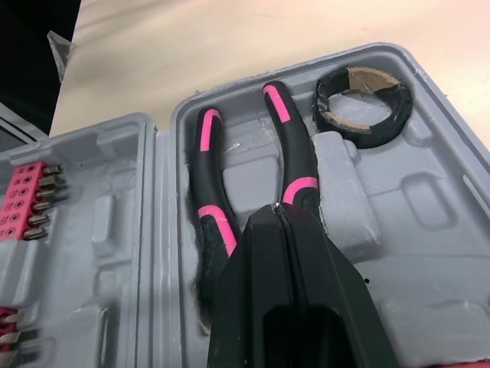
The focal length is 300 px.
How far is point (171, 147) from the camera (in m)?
0.15
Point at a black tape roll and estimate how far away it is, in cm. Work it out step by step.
Position in the image: (364, 80)
Edges: (317, 85), (404, 124)
Apparent size = √((404 - 317)² + (124 - 85)²) = 95 px
Real size ≈ 4.5 cm
Depth = focal length × real size / apparent size = 300 × 4.5 / 95 = 14.2 cm
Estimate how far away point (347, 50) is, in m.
0.15
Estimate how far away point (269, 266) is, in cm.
6.4
